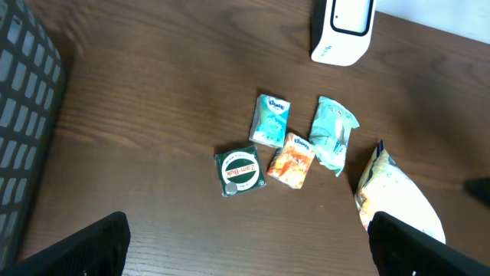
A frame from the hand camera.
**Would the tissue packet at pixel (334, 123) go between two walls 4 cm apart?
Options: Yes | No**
No

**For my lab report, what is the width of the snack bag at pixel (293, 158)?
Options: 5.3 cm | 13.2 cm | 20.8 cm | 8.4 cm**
5.3 cm

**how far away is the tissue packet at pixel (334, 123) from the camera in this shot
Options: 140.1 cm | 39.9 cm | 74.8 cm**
39.9 cm

